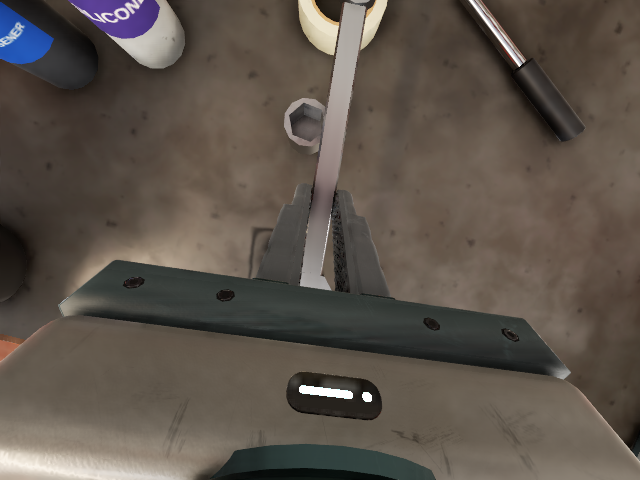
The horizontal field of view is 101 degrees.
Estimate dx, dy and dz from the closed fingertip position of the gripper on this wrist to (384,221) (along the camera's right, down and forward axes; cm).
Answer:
(7.5, 0.8, 10.9)

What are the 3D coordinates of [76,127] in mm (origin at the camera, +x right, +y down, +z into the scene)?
(-265, -122, 287)

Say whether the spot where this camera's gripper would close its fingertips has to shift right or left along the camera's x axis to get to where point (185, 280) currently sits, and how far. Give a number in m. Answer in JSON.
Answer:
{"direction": "left", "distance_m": 0.040}

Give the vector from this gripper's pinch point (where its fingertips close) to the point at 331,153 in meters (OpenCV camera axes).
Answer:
(0.007, -0.036, -0.006)

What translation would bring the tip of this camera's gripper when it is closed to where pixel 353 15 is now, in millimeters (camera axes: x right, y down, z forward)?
(23, -133, -14)

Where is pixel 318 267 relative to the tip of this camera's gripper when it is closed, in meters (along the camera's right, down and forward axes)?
(-0.003, 0.052, 0.002)

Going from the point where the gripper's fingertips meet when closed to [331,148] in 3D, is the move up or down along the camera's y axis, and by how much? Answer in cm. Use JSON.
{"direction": "up", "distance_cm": 3.9}

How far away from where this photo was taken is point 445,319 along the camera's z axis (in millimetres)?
78

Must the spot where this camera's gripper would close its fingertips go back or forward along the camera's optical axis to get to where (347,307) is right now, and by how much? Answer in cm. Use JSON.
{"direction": "back", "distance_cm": 13.0}

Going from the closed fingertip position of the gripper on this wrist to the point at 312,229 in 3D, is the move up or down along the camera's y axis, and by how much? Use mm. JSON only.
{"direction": "down", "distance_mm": 22}

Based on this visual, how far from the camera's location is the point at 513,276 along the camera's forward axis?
331mm

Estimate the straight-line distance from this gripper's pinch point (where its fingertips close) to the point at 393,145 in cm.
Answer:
15.3

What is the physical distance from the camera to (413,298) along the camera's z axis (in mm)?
327

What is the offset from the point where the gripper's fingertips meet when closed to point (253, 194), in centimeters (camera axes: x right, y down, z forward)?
(-7.8, -2.2, 9.8)

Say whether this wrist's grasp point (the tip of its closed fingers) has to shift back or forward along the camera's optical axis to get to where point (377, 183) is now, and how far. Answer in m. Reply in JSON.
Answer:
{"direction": "forward", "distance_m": 0.104}

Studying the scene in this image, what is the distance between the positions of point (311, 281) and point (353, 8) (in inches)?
8.02

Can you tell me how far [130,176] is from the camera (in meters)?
0.295

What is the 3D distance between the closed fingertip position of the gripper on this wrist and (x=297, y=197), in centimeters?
3.9
